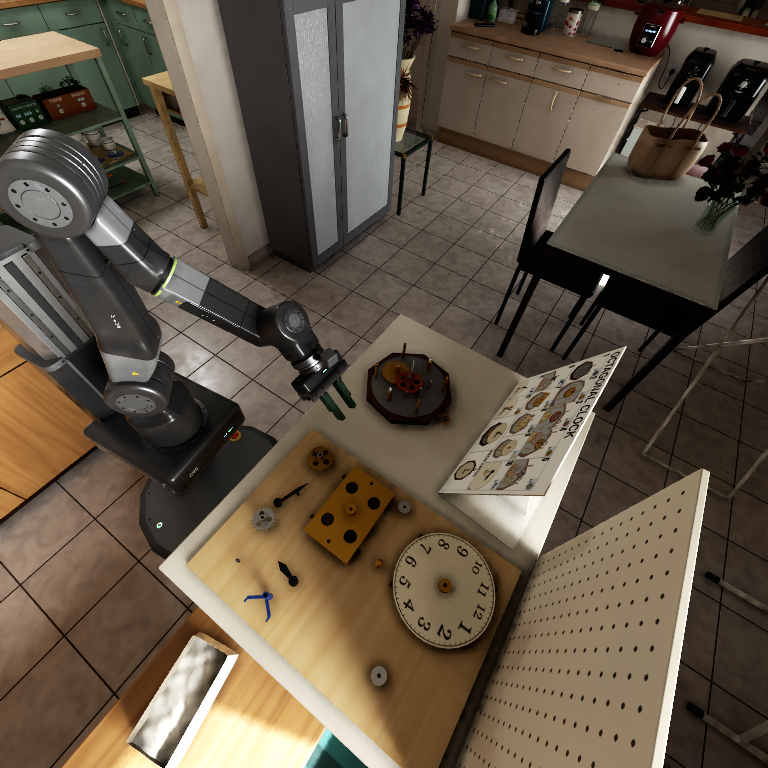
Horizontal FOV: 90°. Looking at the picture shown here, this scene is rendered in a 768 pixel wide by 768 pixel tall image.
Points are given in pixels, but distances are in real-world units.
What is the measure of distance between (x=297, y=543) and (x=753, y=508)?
2140 millimetres

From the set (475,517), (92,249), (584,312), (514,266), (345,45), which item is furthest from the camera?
(514,266)

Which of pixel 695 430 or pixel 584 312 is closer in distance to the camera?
pixel 695 430

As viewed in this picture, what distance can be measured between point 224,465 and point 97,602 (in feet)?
2.173

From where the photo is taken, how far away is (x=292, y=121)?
1813 mm

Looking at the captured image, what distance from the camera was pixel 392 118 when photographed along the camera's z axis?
2412mm

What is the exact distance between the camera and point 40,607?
138.5 cm

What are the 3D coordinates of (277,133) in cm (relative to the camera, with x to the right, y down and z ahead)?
(-53.6, -126.1, 191.2)

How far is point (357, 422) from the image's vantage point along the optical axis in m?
0.969

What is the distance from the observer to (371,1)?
1828 mm

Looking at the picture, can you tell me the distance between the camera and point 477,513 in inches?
33.37

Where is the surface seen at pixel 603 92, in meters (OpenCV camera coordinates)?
(1.657, -2.201, 2.867)

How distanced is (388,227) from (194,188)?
135.3cm

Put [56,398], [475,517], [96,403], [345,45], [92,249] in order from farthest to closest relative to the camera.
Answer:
[345,45], [56,398], [96,403], [475,517], [92,249]

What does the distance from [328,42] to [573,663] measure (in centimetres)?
233.7

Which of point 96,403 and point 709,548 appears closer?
point 96,403

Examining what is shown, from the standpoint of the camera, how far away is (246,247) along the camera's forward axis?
2456 mm

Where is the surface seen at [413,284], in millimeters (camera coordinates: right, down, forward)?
(198, -667, 2547)

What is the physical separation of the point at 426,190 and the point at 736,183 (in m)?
2.229

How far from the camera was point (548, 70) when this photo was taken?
9.718ft

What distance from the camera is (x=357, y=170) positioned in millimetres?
2372

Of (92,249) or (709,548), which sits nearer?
(92,249)

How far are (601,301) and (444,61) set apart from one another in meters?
2.954
